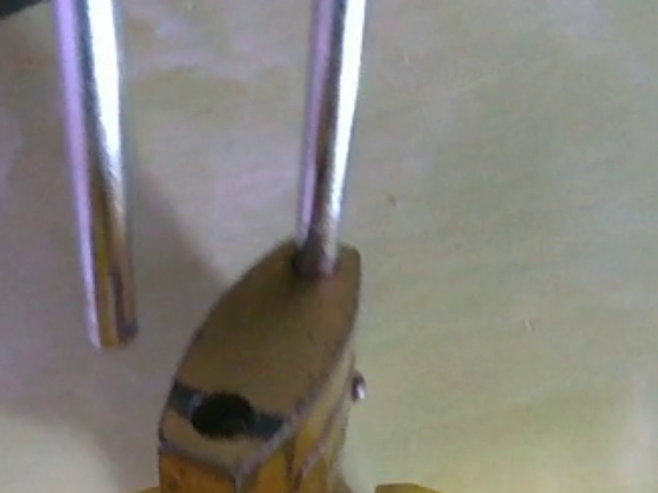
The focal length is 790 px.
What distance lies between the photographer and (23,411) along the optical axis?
107mm

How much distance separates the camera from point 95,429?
10.4 centimetres

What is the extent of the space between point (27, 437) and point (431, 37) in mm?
75

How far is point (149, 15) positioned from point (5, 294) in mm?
43

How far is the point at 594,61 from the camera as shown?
88mm

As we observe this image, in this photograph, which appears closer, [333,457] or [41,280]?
[333,457]

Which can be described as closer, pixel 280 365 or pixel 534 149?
pixel 280 365

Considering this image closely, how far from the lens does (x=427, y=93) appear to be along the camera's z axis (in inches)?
3.63

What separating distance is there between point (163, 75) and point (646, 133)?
0.189 ft

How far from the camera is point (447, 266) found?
9.3cm

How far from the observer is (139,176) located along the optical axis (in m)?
0.101

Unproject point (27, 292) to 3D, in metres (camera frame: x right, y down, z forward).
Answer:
(-0.041, 0.006, 0.106)

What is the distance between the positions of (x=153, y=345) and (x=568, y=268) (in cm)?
5.2

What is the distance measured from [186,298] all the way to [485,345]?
0.123 feet

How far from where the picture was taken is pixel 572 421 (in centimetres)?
9.1

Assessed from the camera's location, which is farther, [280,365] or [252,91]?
[252,91]

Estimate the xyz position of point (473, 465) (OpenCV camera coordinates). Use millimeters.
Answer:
(17, 25, 93)

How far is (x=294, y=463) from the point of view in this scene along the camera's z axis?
0.068 metres

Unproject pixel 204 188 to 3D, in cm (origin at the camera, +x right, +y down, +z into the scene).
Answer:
(-1.6, -0.7, 9.9)

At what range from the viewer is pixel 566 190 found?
3.52 inches
